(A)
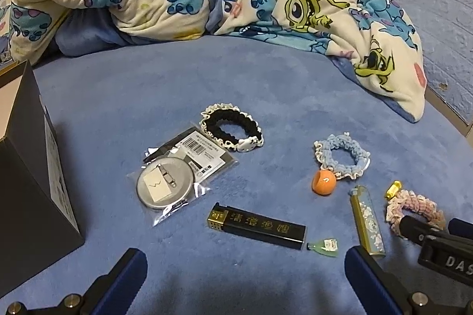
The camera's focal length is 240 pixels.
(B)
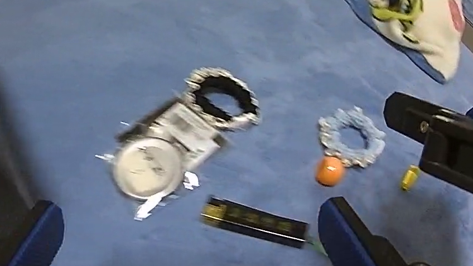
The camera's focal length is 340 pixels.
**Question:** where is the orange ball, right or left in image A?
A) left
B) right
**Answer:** B)

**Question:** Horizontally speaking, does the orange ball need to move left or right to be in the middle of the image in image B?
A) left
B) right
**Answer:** A)

